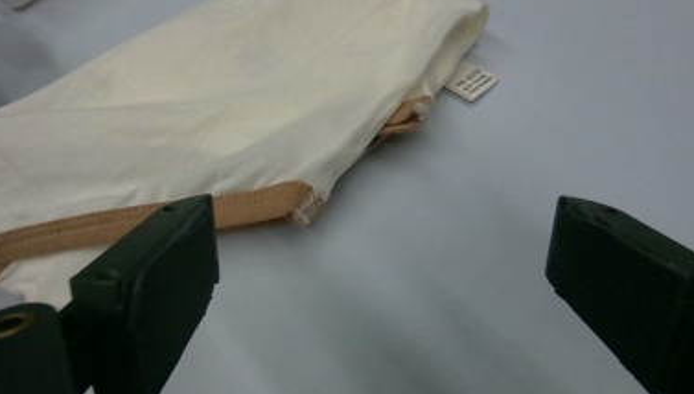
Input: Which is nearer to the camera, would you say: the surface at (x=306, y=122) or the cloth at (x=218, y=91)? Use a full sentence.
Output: Comparing the surface at (x=306, y=122) and the cloth at (x=218, y=91), the smaller distance from the camera belongs to the surface at (x=306, y=122).
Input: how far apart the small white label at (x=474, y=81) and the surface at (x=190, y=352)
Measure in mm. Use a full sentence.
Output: The segment joining the small white label at (x=474, y=81) and the surface at (x=190, y=352) has a length of 158 millimeters.
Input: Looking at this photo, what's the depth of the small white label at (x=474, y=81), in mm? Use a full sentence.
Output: Along the camera's viewing axis, the small white label at (x=474, y=81) is 178 millimeters out.
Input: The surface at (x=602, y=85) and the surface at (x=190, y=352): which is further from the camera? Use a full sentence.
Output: Between the surface at (x=602, y=85) and the surface at (x=190, y=352), the object deeper in the scene is the surface at (x=602, y=85).
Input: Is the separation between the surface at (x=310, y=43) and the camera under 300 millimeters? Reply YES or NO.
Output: YES
